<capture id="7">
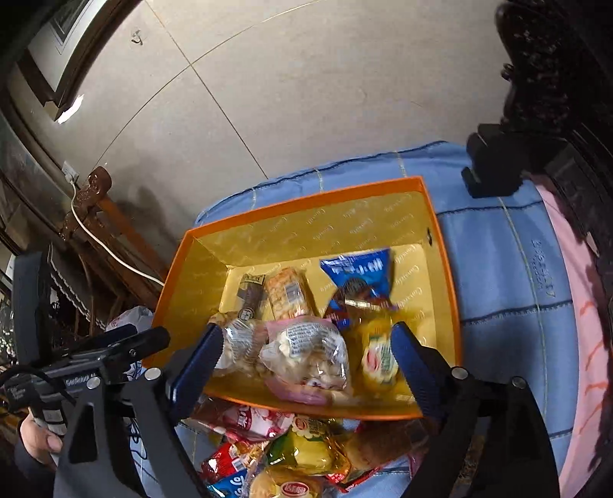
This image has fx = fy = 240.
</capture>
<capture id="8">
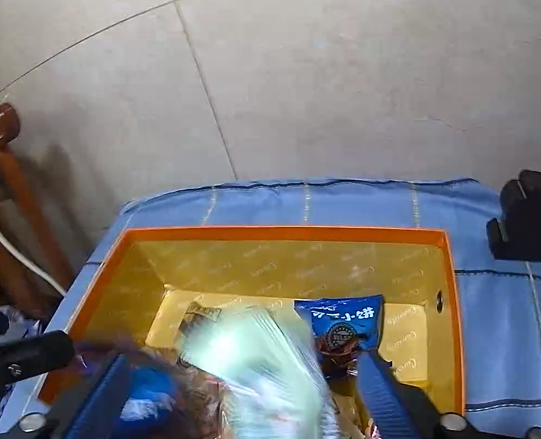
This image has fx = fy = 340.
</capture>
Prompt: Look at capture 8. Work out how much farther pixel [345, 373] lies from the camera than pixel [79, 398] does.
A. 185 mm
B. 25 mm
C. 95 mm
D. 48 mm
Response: A. 185 mm

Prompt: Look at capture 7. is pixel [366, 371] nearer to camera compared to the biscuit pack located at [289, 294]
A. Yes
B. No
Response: A. Yes

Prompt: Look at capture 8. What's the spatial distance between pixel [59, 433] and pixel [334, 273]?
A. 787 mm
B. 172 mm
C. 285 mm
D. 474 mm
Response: C. 285 mm

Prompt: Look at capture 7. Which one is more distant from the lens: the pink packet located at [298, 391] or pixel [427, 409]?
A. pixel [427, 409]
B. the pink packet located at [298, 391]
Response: B. the pink packet located at [298, 391]

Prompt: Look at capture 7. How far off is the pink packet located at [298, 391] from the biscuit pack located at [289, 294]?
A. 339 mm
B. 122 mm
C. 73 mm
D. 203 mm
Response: B. 122 mm

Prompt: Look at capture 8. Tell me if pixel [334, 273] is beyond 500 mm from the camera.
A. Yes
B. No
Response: B. No

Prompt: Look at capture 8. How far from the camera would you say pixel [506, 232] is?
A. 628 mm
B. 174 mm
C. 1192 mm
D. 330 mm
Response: D. 330 mm

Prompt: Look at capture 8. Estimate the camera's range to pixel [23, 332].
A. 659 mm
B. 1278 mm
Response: A. 659 mm

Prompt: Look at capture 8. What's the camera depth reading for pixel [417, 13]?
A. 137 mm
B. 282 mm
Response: B. 282 mm

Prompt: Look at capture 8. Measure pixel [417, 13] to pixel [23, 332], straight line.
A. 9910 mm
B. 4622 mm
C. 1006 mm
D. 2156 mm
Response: C. 1006 mm

